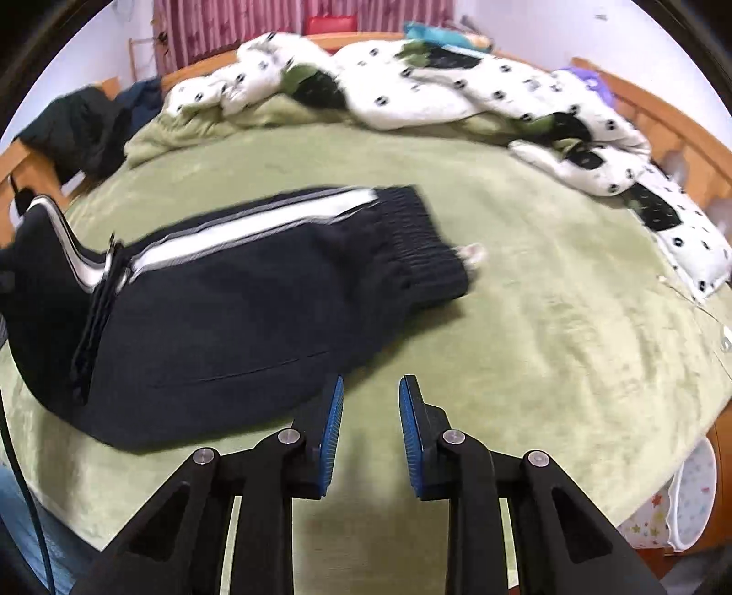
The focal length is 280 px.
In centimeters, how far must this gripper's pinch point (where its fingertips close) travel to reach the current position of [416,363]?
9.5

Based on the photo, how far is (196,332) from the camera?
0.712 feet

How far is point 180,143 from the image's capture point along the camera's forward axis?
55.3cm

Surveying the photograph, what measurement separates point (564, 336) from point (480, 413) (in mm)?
126

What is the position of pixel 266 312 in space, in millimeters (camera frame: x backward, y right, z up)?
(-229, -89, -1)

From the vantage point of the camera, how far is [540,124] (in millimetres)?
433

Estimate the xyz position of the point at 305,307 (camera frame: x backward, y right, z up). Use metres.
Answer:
(-0.231, -0.055, 0.004)

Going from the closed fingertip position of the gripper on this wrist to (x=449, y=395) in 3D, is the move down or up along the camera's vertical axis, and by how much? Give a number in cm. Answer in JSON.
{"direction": "down", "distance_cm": 2.6}

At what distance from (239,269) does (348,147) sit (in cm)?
36.7

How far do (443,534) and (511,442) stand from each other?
8.4cm

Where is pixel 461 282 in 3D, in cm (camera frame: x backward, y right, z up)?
(-21.4, 7.1, 2.4)

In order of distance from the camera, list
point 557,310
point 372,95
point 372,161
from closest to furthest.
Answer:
point 557,310 < point 372,161 < point 372,95

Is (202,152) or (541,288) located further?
(202,152)

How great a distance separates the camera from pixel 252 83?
0.47m

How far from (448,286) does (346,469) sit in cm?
15.4

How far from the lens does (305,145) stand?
488 mm

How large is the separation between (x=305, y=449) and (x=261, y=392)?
0.14 metres

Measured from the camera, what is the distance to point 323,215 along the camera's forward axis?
11.12 inches

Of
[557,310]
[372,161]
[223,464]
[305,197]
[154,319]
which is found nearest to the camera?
[223,464]

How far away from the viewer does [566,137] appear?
1.345 feet

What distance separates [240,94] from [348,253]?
2.023 ft

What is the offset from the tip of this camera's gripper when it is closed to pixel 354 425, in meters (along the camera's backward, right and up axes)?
(-0.061, -0.013, -0.044)

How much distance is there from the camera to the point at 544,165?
45.8 cm

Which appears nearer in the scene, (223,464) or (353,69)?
(223,464)

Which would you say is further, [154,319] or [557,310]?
[557,310]

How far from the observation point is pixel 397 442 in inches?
7.17

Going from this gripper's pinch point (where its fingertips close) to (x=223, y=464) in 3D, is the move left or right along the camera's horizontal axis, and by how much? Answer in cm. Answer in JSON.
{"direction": "left", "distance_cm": 4.5}
